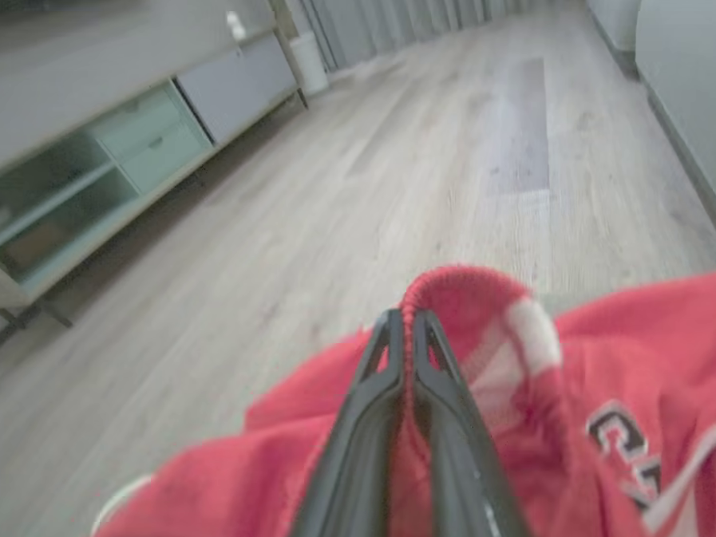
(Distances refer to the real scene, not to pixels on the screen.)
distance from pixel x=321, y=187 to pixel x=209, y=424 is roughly 96 centimeters
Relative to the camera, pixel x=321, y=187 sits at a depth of 151 centimeters.
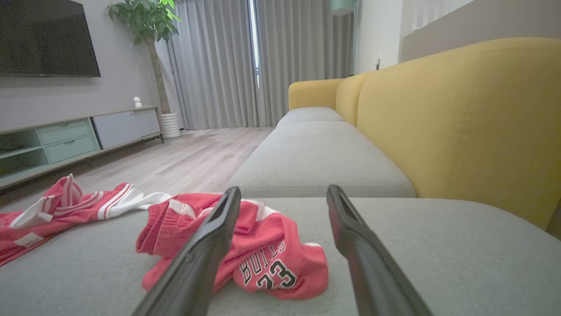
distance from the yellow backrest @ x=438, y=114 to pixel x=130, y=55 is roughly 356 centimeters
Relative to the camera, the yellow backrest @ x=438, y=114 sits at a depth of 53 centimeters.
